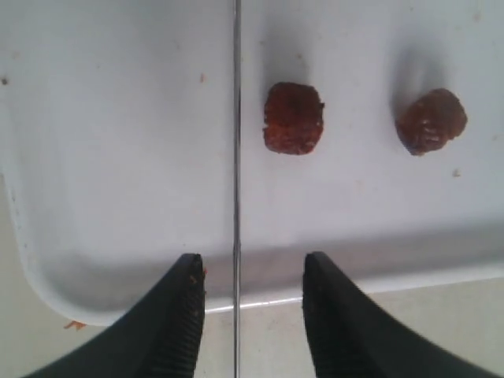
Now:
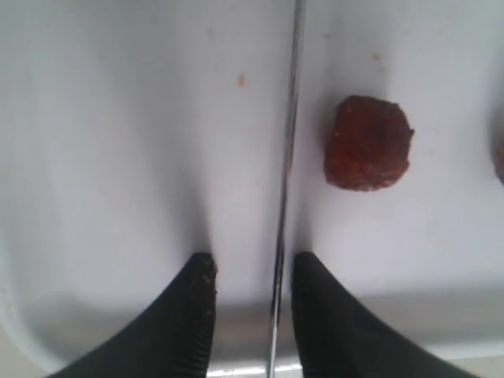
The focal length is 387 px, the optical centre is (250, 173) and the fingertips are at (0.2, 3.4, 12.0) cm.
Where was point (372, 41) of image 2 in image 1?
[295, 45]
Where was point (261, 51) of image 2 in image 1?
[213, 55]
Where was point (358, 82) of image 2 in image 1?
[287, 75]
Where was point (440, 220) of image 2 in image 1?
[361, 179]
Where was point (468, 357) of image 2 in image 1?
[392, 289]
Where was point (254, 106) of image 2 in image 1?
[212, 96]
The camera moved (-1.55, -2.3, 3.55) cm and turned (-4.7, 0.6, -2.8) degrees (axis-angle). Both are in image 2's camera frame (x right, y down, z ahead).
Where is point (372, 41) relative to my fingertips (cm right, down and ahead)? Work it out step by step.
Match in image 1: (295, 45)
Lens distortion: small
With the camera's turn undone = (295, 45) rotated by (4.7, -0.6, 2.8) degrees = (299, 11)
Shift in x = 299 − 372 = -73 px
Pixels from centre = 299 − 250 = 49 px
Depth = (focal length × move right − pixels from centre × move ahead) / shift = (387 × (-1.55) − 49 × 3.55) / (-73) = (-599.85 − 173.95) / (-73) = -773.8 / (-73) = 10.6 cm
Right of the camera = (x − centre x) × depth / focal length = (372 − 250) × 10.6 / 387 = 3.3 cm
Down from the camera = (y − centre y) × depth / focal length = (41 − 173) × 10.6 / 387 = -3.6 cm
From the fingertips = (right, down, depth) − fingertips = (3.3, -3.6, 10.6) − (0.2, 3.4, 12.0) = (3.1, -7.0, -1.4) cm
Is that point where the fingertips would close? no
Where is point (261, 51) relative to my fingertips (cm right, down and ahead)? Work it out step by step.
Match in image 1: (213, 55)
Lens distortion: small
With the camera's turn undone = (213, 55) rotated by (4.7, -0.6, 2.8) degrees = (215, 17)
Shift in x = 215 − 261 = -46 px
Pixels from centre = 215 − 250 = -35 px
Depth = (focal length × move right − pixels from centre × move ahead) / shift = (387 × (-1.55) − (-35) × 3.55) / (-46) = (-599.85 − (-124.25)) / (-46) = -475.6 / (-46) = 10.3 cm
Right of the camera = (x − centre x) × depth / focal length = (261 − 250) × 10.3 / 387 = 0.3 cm
Down from the camera = (y − centre y) × depth / focal length = (51 − 173) × 10.3 / 387 = -3.2 cm
From the fingertips = (right, down, depth) − fingertips = (0.3, -3.2, 10.3) − (0.2, 3.4, 12.0) = (0.1, -6.6, -1.7) cm
Is that point where the fingertips would close? no
